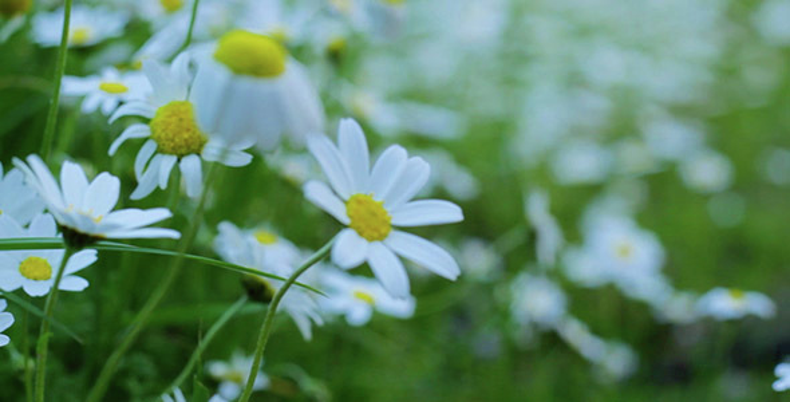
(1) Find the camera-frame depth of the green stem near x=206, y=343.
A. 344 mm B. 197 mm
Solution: B
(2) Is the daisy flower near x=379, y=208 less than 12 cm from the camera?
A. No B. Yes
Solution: A
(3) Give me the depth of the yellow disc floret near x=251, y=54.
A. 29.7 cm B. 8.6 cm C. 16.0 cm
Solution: C
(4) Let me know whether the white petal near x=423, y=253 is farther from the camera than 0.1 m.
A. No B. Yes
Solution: B
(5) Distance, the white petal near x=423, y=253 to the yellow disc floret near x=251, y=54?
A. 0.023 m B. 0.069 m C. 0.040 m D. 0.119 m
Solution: C
